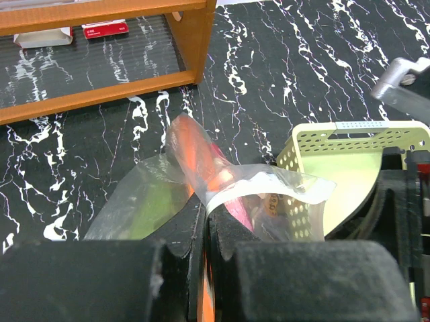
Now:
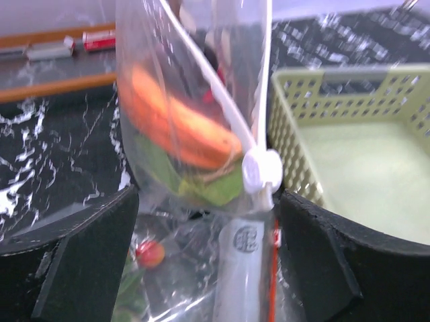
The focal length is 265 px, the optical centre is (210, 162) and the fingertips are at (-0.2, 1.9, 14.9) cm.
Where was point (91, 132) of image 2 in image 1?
[115, 156]
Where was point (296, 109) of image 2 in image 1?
[304, 147]
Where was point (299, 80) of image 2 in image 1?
[314, 133]
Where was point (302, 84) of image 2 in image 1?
[315, 135]
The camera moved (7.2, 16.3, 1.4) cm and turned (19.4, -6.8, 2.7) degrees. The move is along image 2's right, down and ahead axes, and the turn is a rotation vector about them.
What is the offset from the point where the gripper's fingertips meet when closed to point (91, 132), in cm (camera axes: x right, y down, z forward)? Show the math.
Same point in image 1: (115, 156)
Lens distortion: small
Without the rotation = (115, 156) rotated by (-19.4, 6.8, -2.7) degrees = (147, 251)
Shift in y = 251 - 132 = 119 px
Pixels from centre = 251 - 162 = 89 px
Depth = (focal length × move down - pixels from centre × move ahead) / shift = (265 × 16.3 - 89 × 1.4) / 119 = (4319.5 - 124.6) / 119 = 4194.9 / 119 = 35.3 cm
Right of the camera ≈ -16.0 cm
Down from the camera ≈ -4.1 cm
Offset = (right, down, depth) - fingertips = (-16.0, -4.1, 35.3) - (-0.2, 1.9, 14.9) = (-15.8, -6.0, 20.4) cm
Would the fingertips close on that exact spot? no
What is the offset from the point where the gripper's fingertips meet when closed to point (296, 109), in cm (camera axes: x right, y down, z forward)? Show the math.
Same point in image 1: (304, 147)
Lens distortion: small
Without the rotation = (304, 147) rotated by (-19.4, 6.8, -2.7) degrees = (347, 235)
Shift in y = 235 - 109 = 126 px
Pixels from centre = 235 - 162 = 73 px
Depth = (focal length × move down - pixels from centre × move ahead) / shift = (265 × 16.3 - 73 × 1.4) / 126 = (4319.5 - 102.2) / 126 = 4217.3 / 126 = 33.5 cm
Right of the camera ≈ 11.0 cm
Down from the camera ≈ -6.8 cm
Offset = (right, down, depth) - fingertips = (11.0, -6.8, 33.5) - (-0.2, 1.9, 14.9) = (11.2, -8.7, 18.6) cm
Would the fingertips close on that exact spot? no
